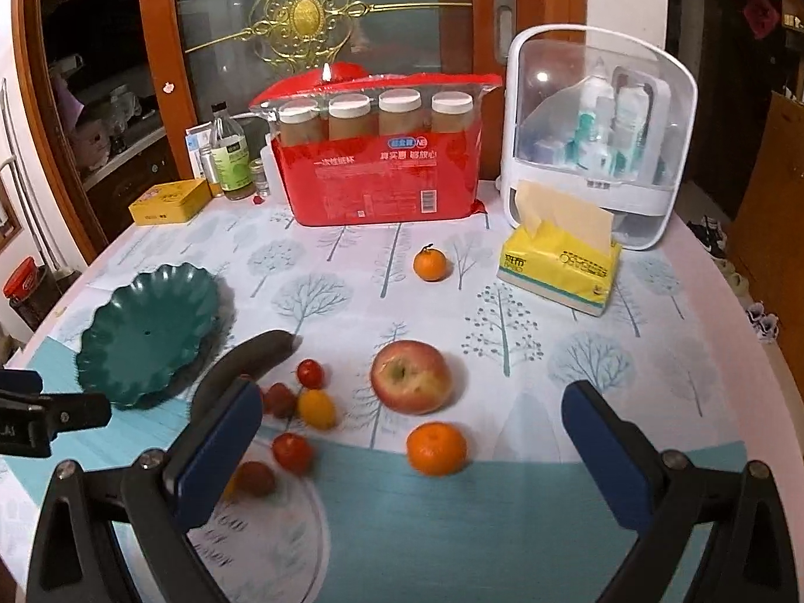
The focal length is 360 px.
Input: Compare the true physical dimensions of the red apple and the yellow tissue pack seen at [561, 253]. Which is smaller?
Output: The red apple
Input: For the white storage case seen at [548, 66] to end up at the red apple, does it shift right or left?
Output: Left
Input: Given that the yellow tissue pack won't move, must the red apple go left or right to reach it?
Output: Right
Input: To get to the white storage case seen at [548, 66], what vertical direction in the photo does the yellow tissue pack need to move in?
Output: Up
